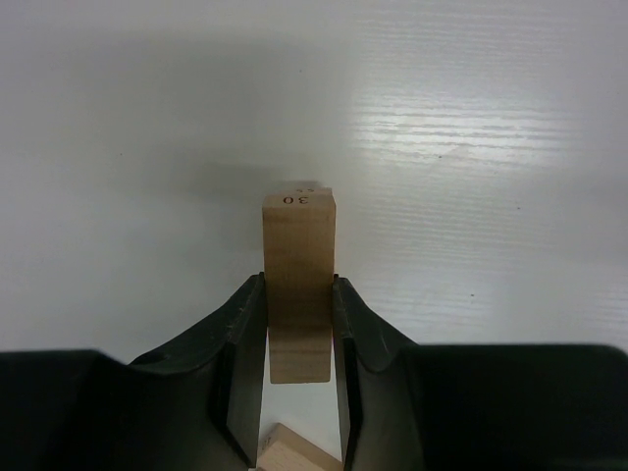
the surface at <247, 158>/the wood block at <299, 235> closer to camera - the wood block at <299, 235>
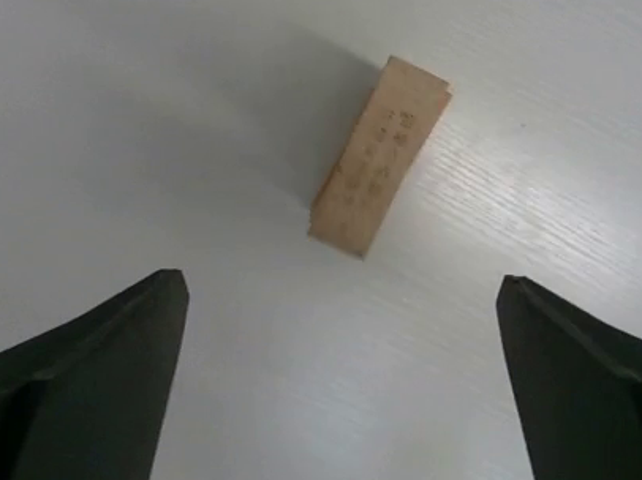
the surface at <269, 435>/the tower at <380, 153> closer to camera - the tower at <380, 153>
